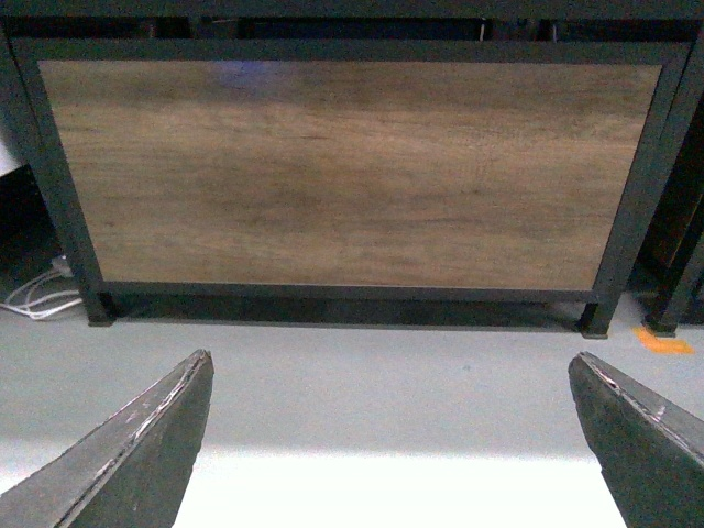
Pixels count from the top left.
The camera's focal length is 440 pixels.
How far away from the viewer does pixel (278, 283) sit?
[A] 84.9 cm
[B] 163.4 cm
[A]
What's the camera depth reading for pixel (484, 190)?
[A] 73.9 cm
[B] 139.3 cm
[A]
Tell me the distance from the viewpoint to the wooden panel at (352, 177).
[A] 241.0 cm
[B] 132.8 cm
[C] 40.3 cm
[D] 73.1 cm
[D]
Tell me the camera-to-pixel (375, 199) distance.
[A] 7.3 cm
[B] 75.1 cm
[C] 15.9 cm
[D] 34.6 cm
[B]
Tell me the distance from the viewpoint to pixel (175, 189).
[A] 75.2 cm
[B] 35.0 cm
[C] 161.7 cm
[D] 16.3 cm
[A]
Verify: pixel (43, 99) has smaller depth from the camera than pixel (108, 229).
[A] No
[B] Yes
[B]
